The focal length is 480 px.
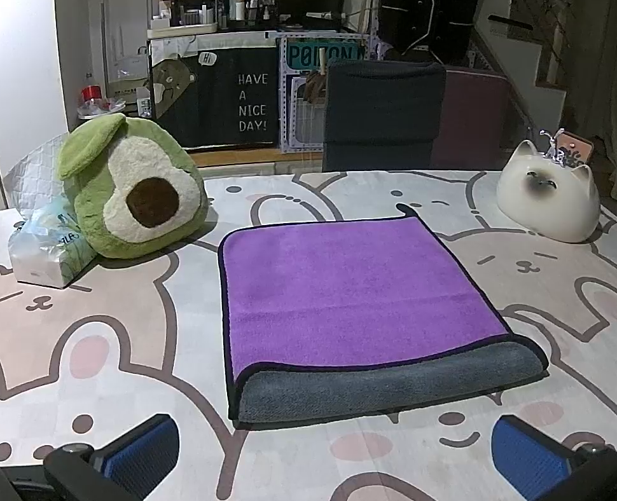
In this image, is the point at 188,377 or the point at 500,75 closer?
the point at 188,377

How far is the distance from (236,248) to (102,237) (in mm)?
170

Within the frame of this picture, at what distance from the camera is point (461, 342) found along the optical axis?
456mm

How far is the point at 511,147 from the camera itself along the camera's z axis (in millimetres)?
2491

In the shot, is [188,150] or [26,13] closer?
[26,13]

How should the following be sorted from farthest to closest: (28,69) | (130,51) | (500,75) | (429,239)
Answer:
(130,51) > (500,75) > (28,69) > (429,239)

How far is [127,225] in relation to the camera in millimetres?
544

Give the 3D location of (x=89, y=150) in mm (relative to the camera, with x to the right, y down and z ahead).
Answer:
(-261, -125, 518)

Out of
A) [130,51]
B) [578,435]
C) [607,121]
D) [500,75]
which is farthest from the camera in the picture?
[607,121]

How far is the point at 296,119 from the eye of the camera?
2.231m

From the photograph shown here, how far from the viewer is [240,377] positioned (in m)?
0.377

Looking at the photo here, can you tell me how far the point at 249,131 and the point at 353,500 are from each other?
2.153 metres

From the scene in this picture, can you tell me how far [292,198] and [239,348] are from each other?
1.114 feet

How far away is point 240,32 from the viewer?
2037 millimetres

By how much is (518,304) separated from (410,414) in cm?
22.4

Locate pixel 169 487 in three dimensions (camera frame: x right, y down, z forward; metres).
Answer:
(-0.108, 0.175, 0.316)

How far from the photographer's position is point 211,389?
1.319 ft

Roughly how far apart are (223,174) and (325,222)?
67.79 inches

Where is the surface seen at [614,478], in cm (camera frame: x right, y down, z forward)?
(6.1, 4.4, 7.2)

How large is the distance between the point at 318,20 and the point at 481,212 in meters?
1.942

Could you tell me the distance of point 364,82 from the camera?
52.35 inches

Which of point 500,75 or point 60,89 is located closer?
point 60,89

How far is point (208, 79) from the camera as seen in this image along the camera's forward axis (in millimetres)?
2125
